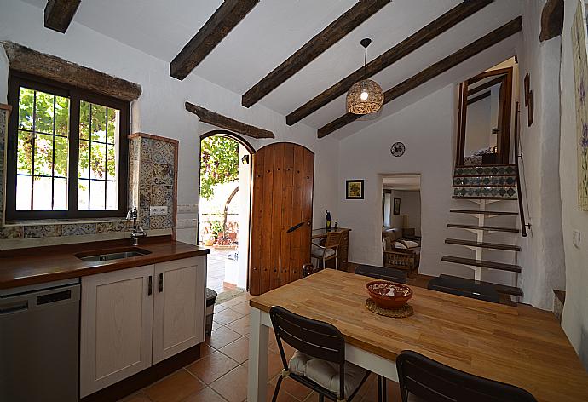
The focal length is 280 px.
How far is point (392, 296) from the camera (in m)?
1.497
